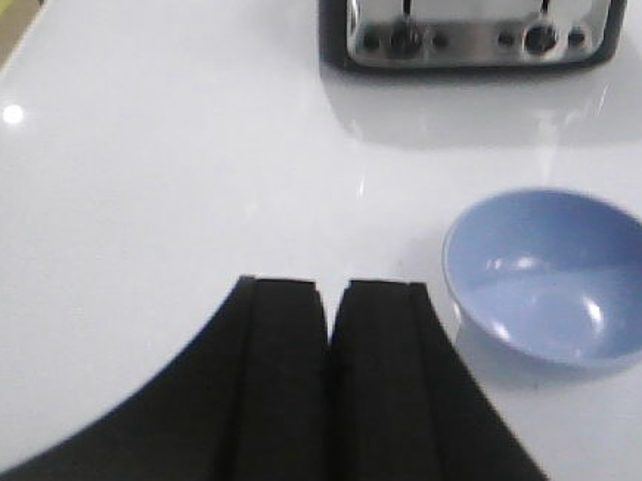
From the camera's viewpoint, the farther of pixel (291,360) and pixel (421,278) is pixel (421,278).
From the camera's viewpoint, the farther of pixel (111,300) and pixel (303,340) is pixel (111,300).
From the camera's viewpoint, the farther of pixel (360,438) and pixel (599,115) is pixel (599,115).
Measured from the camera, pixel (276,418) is 8.4 cm away.
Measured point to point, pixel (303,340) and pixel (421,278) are 39.4 cm apart.
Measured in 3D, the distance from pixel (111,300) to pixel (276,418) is 42.8 cm.
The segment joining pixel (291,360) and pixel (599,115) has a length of 56.0 cm.
